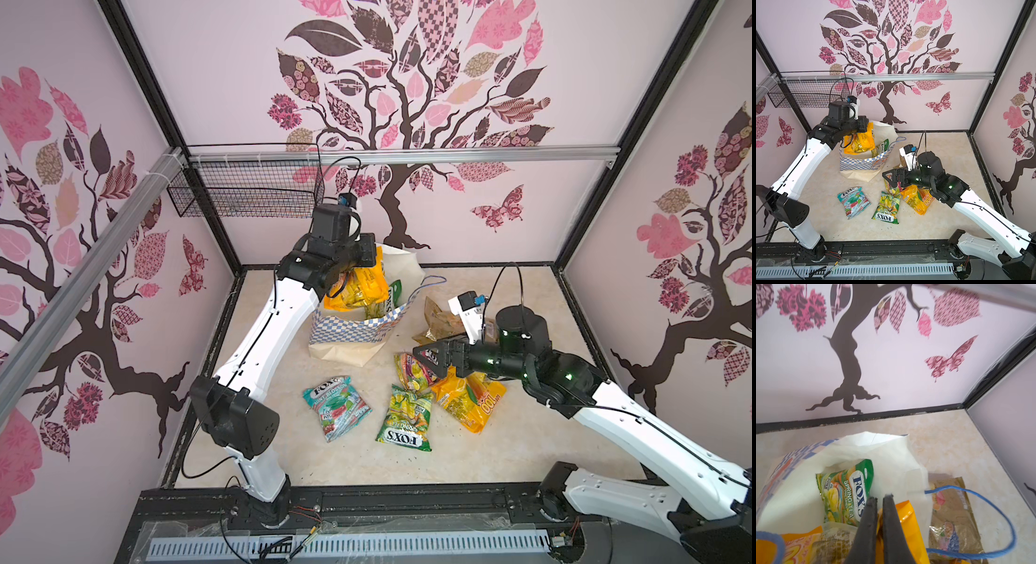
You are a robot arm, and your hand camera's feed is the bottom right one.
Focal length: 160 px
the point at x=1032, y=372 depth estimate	24.5 inches.
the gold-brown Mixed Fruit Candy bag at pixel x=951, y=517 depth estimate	16.5 inches.
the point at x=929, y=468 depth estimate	21.7 inches.
